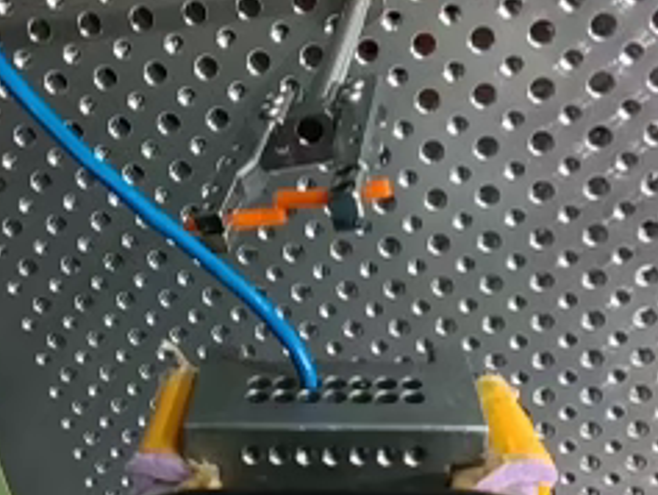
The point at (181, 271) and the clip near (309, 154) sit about 182 millimetres from each other.
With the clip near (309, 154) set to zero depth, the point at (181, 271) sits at 170 millimetres.
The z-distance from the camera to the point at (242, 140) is 180 millimetres.
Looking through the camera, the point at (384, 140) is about 317 millimetres away.
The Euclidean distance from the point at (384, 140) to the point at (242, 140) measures 143 millimetres.
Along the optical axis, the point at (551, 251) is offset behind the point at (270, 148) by 149 millimetres.
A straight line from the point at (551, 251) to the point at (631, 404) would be 86 millimetres long.
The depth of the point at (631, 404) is 364 millimetres.
